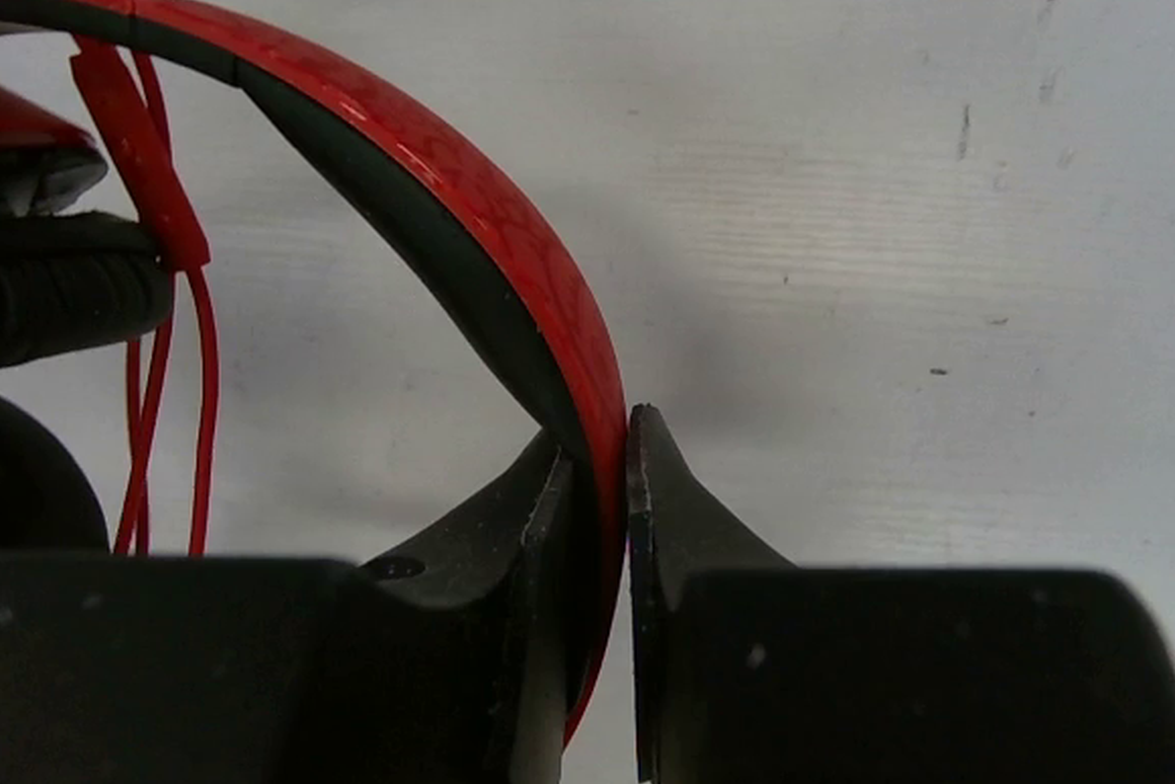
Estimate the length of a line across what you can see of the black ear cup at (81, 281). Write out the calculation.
True size ≈ 2.4 cm
Edges: (79, 215), (84, 347)
Size in the image = √((84 - 79)² + (347 - 215)²) = 132 px
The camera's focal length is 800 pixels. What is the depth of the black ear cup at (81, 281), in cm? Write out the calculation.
Depth = focal length · true size / size in the image = 800 · 2.4 / 132 = 14.5 cm
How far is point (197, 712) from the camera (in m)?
0.029
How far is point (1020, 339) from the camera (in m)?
0.224
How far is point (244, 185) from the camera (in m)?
0.271
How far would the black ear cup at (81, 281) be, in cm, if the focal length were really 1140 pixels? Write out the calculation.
Depth = focal length · true size / size in the image = 1140 · 2.4 / 132 = 20.7 cm
